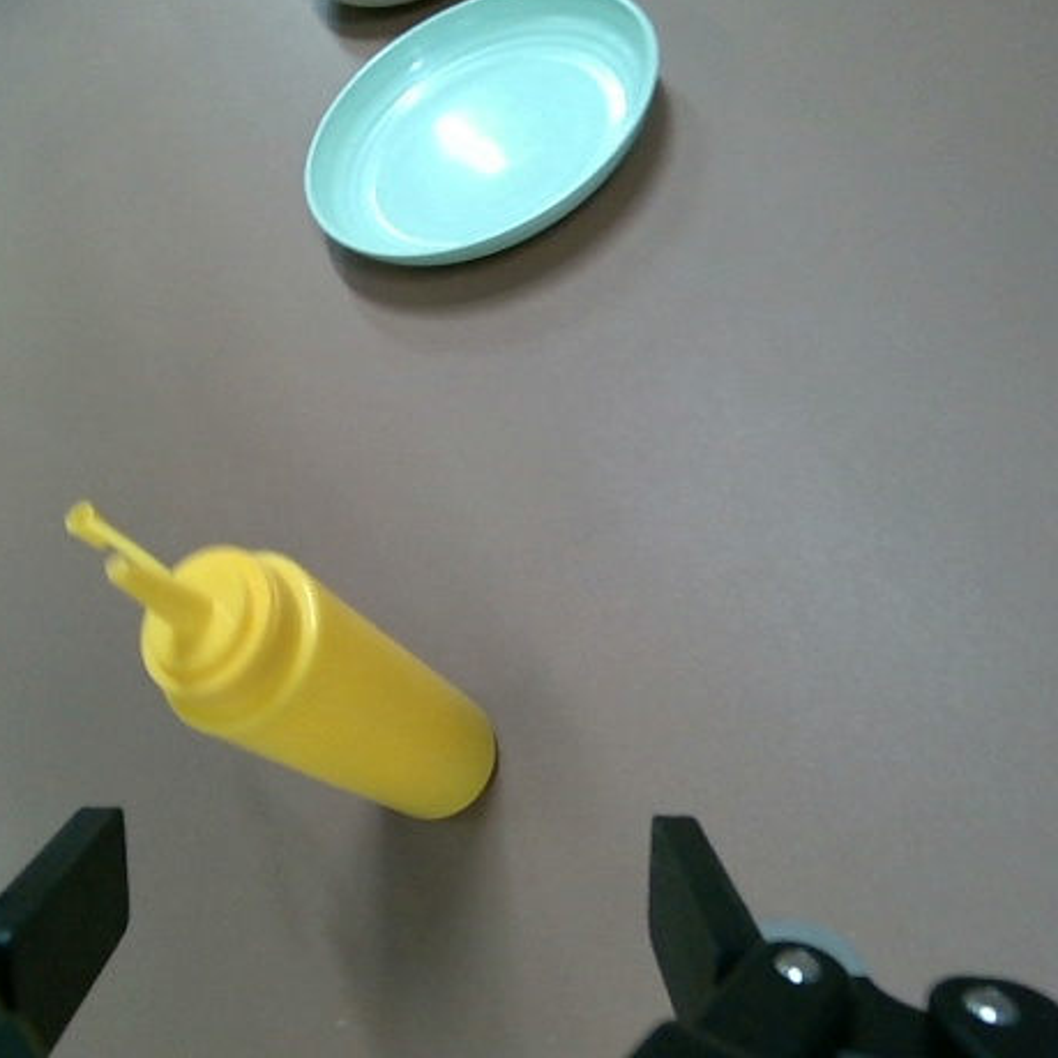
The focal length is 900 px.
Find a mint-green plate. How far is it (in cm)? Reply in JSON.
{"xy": [482, 125], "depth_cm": 48.9}
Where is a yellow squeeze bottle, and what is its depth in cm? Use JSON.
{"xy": [261, 660], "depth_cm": 20.6}
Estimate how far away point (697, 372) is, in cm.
37.1
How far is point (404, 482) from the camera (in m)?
0.404
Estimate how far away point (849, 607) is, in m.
0.304
